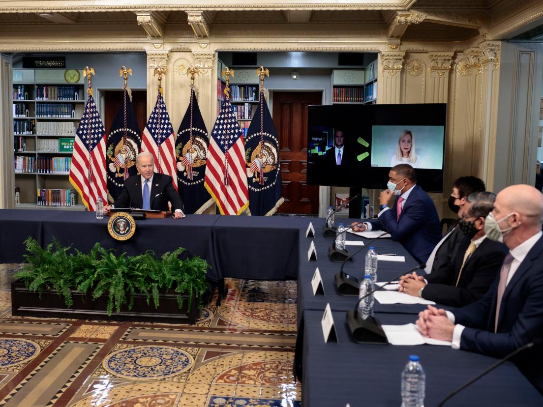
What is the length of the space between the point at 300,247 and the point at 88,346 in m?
1.66

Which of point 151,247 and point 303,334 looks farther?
point 151,247

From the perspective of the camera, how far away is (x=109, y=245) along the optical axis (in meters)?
4.79

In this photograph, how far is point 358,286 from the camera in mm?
2756

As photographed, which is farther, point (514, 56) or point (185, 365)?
point (514, 56)

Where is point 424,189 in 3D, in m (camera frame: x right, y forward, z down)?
(1.70, 6.09, -0.15)

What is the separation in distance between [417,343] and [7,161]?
7.00 m

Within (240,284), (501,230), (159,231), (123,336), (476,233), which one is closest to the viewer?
(501,230)

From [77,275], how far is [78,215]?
3.06ft

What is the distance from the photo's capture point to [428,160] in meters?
6.06

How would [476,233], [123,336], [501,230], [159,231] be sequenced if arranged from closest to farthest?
[501,230] → [476,233] → [123,336] → [159,231]

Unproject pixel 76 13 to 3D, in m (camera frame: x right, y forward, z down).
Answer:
(-2.48, 6.93, -2.42)

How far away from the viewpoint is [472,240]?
2922 mm

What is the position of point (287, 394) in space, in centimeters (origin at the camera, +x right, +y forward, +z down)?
(9, 315, 110)

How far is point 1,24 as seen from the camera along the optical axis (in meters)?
7.11

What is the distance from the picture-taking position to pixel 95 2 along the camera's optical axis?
6.33 metres

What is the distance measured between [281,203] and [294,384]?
3.94 meters

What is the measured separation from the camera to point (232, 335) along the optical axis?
4.11 meters

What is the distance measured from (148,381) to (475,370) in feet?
6.82

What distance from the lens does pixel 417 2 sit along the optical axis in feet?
19.1

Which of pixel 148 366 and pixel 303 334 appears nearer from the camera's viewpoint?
pixel 303 334

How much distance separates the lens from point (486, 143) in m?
6.02

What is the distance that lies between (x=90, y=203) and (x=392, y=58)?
4.17m
